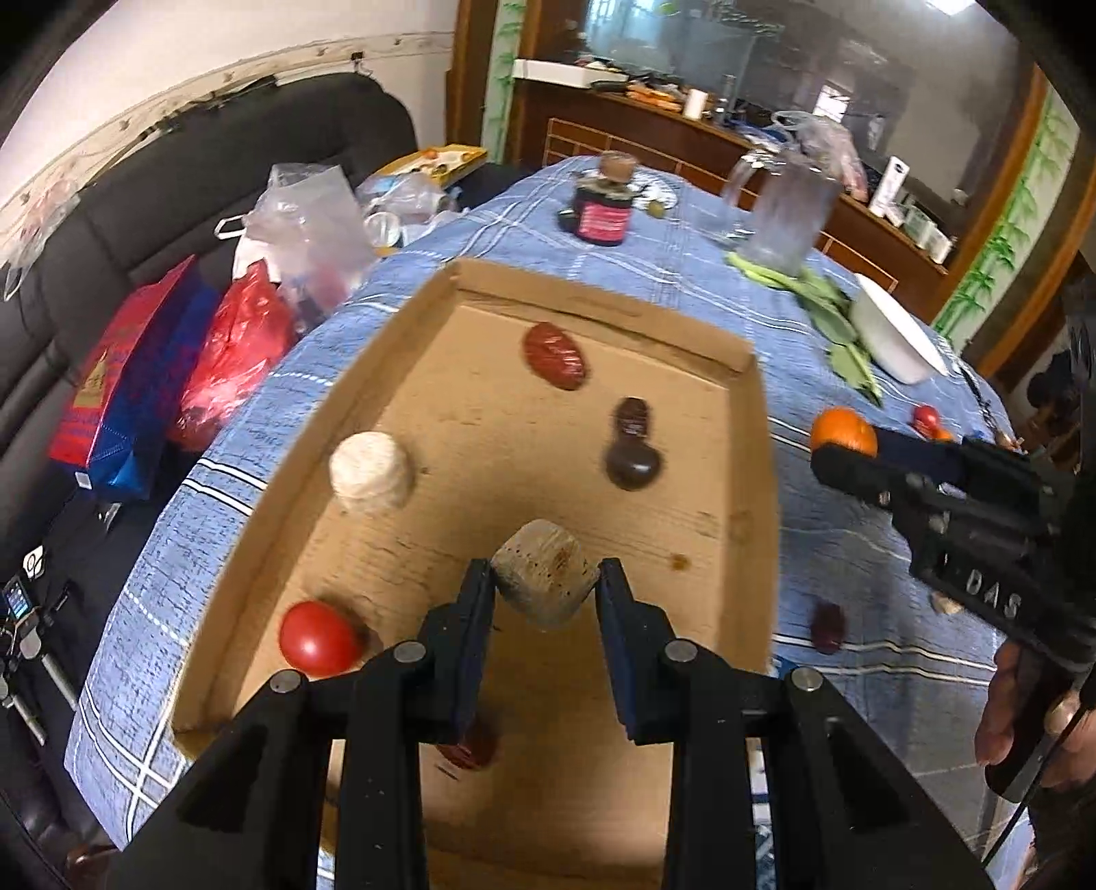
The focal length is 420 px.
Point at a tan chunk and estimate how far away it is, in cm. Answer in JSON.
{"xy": [546, 576], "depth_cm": 10.5}
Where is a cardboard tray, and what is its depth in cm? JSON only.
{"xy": [568, 804], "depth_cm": 12.3}
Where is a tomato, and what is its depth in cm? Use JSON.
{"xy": [317, 641], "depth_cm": 12.3}
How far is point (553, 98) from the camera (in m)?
0.798
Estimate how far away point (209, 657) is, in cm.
10.8
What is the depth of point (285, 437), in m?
0.184
